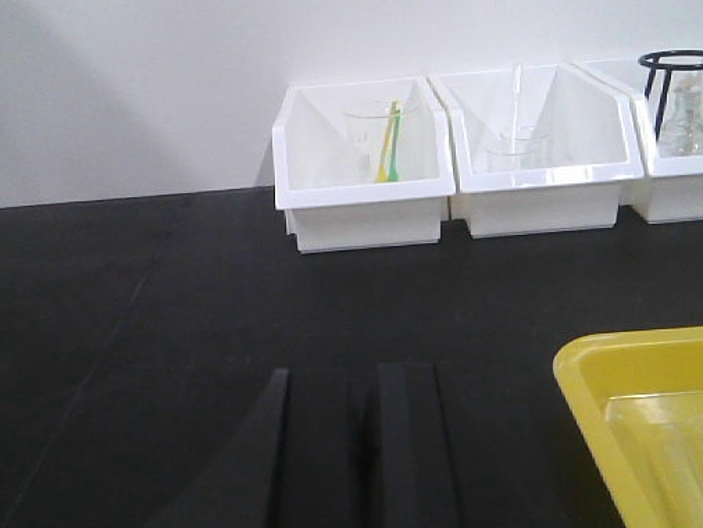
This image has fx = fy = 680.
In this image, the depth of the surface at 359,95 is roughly seven hundred seventy-eight millimetres.
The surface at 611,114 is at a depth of six hundred eighteen millimetres.
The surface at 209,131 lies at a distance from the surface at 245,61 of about ninety-three millimetres.
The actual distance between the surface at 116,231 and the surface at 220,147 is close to one hundred sixty-one millimetres.
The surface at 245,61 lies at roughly seven hundred seventy-one millimetres from the camera.
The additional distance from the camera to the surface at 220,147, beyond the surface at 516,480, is four hundred sixty millimetres.
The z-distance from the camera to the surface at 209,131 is eight hundred five millimetres.
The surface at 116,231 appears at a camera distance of seven hundred thirty-seven millimetres.
